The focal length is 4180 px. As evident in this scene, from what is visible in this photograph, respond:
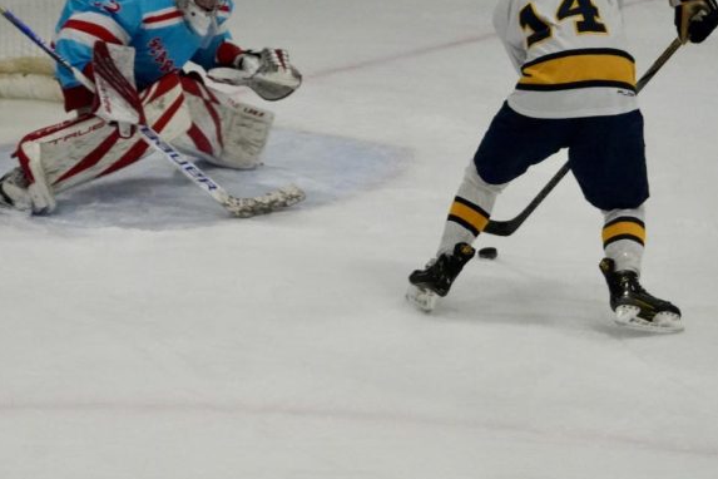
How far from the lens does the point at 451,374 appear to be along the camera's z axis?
326 inches

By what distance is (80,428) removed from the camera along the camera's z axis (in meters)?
7.79

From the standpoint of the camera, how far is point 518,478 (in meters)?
7.34

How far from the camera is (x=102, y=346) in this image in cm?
860

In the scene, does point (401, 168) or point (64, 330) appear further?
point (401, 168)

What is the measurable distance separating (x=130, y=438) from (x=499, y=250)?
2322 mm

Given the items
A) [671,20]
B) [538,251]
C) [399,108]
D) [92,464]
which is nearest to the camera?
[92,464]

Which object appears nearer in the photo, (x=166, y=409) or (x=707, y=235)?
(x=166, y=409)

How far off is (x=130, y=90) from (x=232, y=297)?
143cm

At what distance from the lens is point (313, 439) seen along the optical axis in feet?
25.2

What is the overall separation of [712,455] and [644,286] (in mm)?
1803

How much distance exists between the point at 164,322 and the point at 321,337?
369mm

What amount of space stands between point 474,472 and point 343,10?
766 centimetres

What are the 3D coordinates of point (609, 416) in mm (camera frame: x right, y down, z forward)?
(469, 332, 7856)

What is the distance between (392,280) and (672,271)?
0.65 metres

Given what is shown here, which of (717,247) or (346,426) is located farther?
(717,247)

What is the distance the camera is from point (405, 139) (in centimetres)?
1168

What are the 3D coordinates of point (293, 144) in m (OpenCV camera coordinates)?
(-0.18, -0.26, 11.59)

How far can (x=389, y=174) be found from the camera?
11.1m

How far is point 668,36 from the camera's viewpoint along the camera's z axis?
562 inches

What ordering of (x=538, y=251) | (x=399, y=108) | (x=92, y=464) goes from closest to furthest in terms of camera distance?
(x=92, y=464), (x=538, y=251), (x=399, y=108)

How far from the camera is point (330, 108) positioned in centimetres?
1235

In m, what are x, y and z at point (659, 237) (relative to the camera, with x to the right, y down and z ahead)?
(0.72, 0.00, 10.01)
